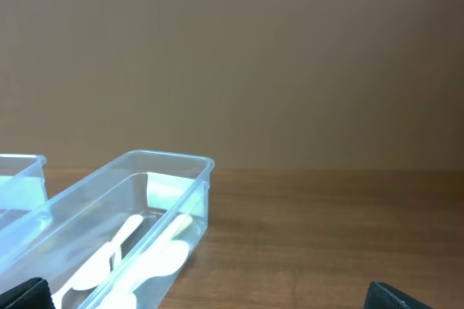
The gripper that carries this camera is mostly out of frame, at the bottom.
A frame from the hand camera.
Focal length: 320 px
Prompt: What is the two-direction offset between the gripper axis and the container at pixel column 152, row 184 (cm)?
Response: Left by 8.2cm, down by 13.0cm.

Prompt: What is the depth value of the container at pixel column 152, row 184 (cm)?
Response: 46.4cm.

